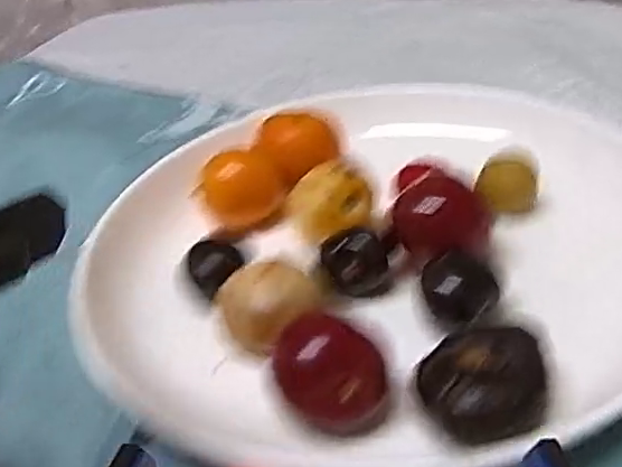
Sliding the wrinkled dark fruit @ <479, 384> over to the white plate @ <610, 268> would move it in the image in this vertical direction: up.
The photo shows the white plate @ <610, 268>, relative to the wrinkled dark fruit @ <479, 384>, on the right.
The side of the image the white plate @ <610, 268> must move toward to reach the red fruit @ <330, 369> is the left.
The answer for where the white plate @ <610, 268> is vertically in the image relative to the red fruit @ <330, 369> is up.
